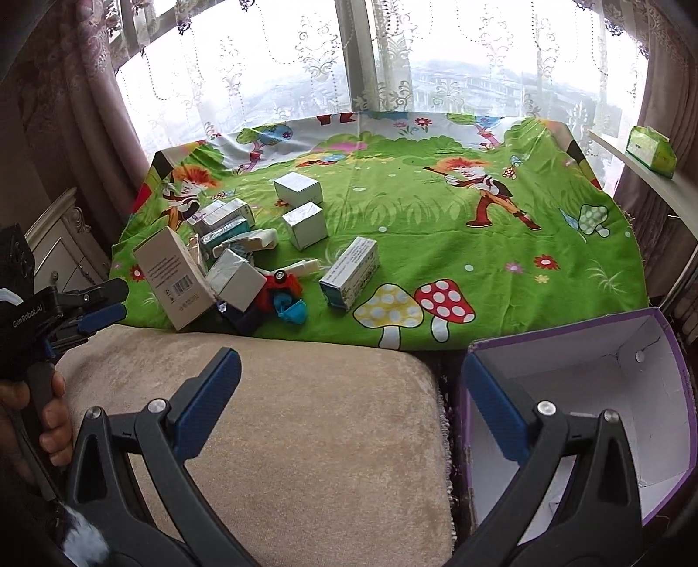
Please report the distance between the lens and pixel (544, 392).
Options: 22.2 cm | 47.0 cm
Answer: 22.2 cm
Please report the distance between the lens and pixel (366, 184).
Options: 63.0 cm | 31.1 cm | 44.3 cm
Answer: 44.3 cm
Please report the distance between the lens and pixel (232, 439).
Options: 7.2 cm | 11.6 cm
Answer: 11.6 cm
